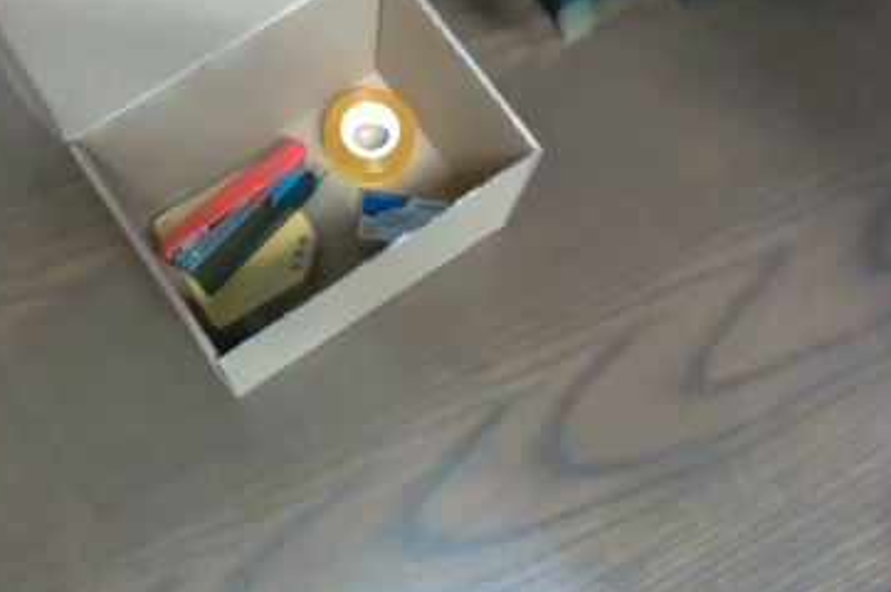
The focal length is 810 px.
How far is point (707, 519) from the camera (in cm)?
45.5
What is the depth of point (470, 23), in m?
0.514
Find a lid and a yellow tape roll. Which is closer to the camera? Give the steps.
Lid: at (107, 16), depth ≈ 41.1 cm
Yellow tape roll: at (368, 124), depth ≈ 48.9 cm
Depths: 41.1 < 48.9
Closer to the camera: lid
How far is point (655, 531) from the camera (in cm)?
45.5
